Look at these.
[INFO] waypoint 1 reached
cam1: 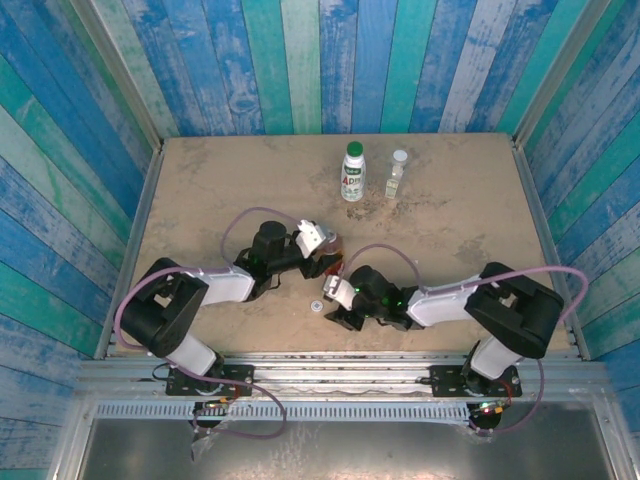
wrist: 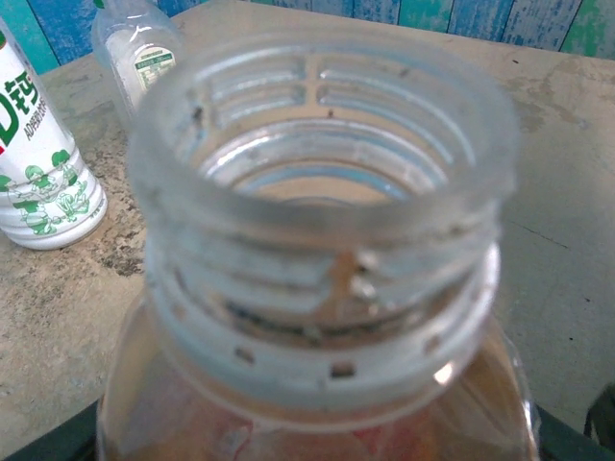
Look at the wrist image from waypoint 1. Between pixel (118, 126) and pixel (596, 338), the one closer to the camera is pixel (596, 338).
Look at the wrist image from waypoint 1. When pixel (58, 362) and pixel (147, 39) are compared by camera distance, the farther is pixel (147, 39).
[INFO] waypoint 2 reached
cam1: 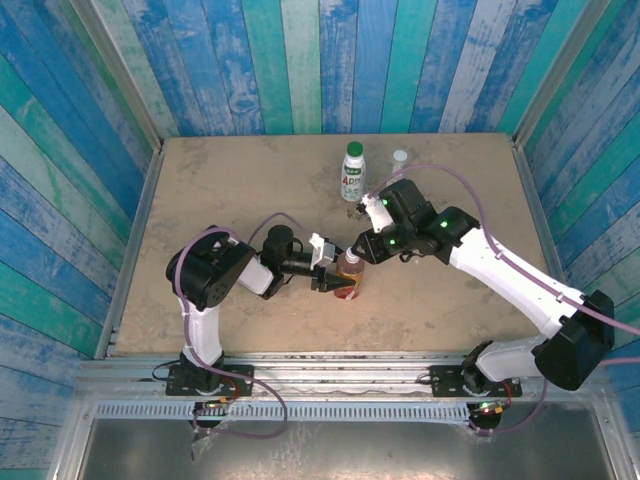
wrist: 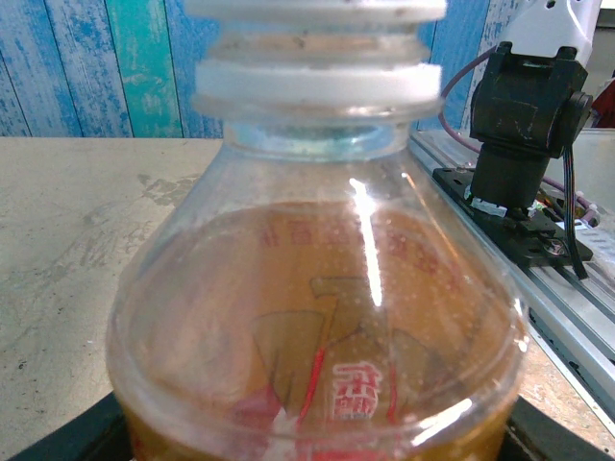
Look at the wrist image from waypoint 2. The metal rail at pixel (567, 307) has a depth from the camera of 27cm.
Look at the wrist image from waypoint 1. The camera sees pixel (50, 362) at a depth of 20cm.
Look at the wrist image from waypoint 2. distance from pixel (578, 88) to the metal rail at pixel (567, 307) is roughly 18cm
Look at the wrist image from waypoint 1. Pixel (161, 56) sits 28cm from the camera.
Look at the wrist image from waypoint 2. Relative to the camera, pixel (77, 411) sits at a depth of 18cm.
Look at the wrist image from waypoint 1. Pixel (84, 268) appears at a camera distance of 25cm.
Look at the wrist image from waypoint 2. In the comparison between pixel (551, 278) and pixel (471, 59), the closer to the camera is pixel (551, 278).
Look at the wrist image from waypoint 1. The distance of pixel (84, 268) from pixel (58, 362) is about 7cm.
